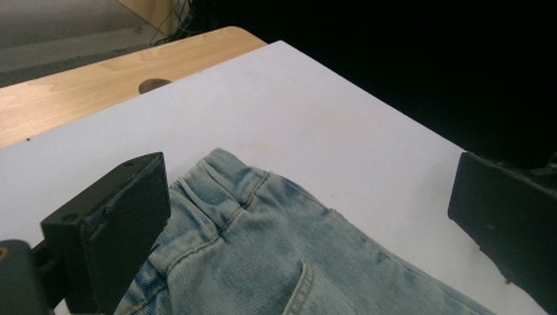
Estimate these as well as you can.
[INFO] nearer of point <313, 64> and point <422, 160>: point <422, 160>
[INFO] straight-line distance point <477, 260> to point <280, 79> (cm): 32.8
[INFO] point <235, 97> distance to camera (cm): 36.2
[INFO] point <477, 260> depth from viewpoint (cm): 29.2
